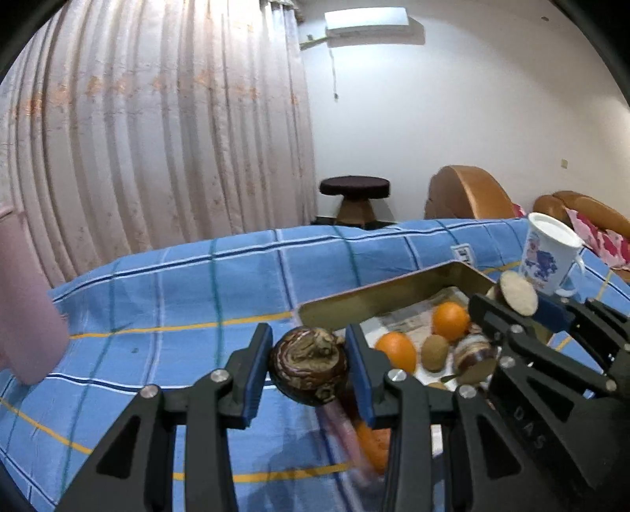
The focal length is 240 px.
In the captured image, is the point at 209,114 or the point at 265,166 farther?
the point at 265,166

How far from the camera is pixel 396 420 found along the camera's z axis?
0.200 feet

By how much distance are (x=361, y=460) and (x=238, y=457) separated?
8.8cm

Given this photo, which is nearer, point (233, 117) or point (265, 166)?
point (233, 117)

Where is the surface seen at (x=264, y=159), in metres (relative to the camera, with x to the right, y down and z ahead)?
(-0.325, -0.808, 1.624)

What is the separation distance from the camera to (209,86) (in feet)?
3.13

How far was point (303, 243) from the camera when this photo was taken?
272mm

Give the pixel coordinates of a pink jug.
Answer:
[23,307]

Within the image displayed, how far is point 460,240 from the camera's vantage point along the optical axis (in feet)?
0.91

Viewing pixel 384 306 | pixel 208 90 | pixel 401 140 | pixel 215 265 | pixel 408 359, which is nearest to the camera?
pixel 408 359

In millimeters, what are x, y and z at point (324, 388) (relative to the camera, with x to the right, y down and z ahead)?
(7, 50, 93)

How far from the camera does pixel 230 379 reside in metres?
0.07

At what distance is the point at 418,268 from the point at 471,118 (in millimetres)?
2429

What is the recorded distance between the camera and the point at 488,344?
145 millimetres

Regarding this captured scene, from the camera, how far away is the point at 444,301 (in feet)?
0.80

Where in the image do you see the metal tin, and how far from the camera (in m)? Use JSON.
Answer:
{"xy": [377, 301], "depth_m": 0.225}

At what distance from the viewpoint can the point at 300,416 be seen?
0.15m

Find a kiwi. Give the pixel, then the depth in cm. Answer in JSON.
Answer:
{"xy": [435, 352], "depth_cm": 16.5}

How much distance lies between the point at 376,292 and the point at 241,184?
1.40m

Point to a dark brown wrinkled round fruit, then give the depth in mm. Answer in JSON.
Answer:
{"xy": [309, 366], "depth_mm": 96}

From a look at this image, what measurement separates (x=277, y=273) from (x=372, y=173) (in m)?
2.29

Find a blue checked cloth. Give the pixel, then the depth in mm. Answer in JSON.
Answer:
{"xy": [196, 299], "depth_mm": 249}
